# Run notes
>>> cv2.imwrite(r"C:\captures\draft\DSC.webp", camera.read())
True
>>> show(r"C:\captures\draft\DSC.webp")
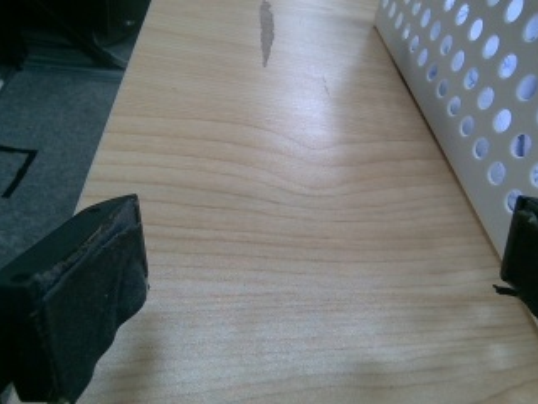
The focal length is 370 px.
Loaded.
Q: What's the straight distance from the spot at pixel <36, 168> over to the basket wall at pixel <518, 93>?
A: Approximately 106.2 centimeters.
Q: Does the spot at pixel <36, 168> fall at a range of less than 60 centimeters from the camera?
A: nope
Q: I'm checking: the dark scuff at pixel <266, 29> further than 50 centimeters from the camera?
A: nope
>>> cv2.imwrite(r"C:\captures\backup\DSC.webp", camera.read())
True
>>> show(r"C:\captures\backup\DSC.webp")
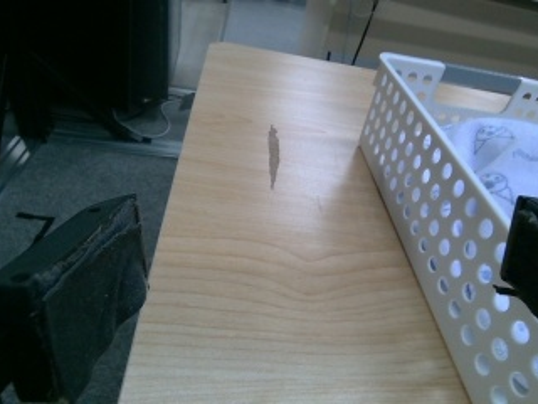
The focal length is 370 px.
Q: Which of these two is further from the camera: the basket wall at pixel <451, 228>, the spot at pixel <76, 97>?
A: That's the spot at pixel <76, 97>.
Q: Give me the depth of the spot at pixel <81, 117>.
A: It's 136.4 centimeters away.
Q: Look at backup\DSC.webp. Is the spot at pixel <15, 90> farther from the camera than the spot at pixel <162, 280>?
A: yep
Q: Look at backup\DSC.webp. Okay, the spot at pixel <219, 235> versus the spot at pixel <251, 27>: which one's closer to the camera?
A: The spot at pixel <219, 235> is closer to the camera.
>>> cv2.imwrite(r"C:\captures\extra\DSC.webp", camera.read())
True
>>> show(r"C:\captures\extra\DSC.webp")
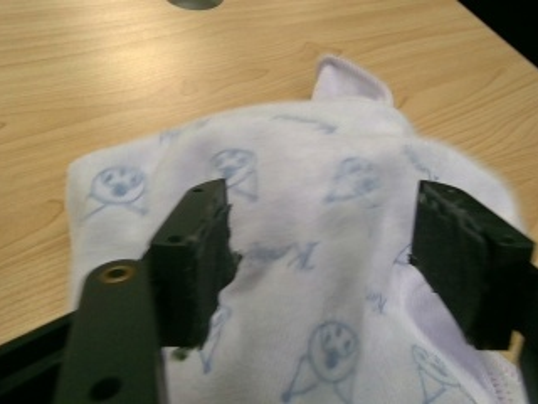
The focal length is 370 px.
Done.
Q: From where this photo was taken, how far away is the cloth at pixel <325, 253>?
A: Approximately 11.0 centimeters.
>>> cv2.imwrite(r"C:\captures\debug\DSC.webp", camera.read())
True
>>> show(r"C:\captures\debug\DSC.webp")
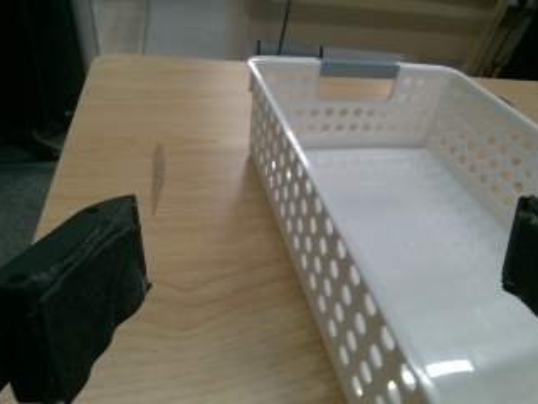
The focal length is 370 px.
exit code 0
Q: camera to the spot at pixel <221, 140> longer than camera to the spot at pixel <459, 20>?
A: nope
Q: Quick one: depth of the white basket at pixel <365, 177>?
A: It's 32.6 centimeters away.
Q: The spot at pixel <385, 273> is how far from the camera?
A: Approximately 24.6 centimeters.
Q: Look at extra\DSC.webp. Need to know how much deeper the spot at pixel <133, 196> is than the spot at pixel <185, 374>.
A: About 3.6 centimeters.
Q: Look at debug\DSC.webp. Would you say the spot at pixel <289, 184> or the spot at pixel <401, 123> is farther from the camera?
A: The spot at pixel <401, 123> is further.
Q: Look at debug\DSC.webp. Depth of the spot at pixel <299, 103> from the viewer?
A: Approximately 31.6 centimeters.
